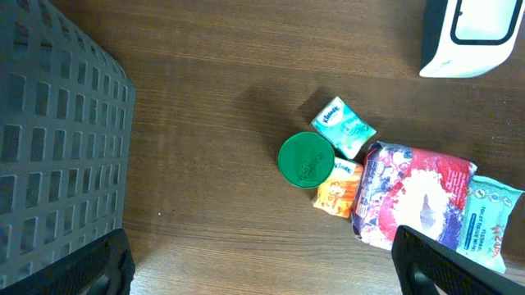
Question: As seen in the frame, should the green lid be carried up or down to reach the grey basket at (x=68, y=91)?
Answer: Up

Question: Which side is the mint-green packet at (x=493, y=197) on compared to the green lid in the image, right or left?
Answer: Right

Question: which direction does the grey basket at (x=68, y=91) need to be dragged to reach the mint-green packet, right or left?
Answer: Right

